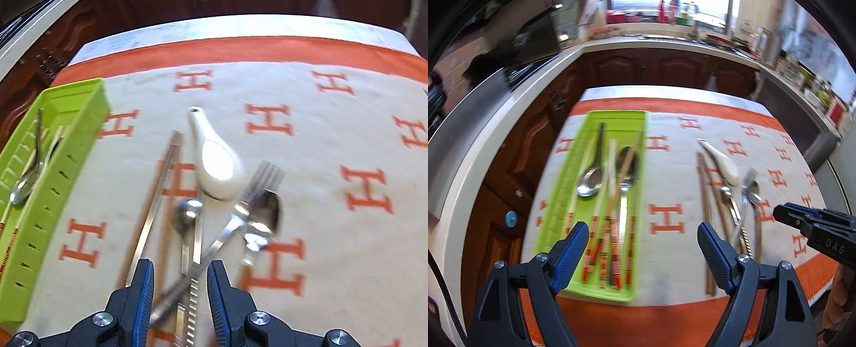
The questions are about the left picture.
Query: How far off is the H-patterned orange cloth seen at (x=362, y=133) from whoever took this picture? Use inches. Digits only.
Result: 9.7
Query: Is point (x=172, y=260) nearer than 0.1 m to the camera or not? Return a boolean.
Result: False
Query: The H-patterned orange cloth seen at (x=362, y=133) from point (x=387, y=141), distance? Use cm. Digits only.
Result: 3.0
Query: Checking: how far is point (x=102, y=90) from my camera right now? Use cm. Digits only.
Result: 29.4
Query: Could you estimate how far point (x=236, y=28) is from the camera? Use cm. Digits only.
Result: 40.4
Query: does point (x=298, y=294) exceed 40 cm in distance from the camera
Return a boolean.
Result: False
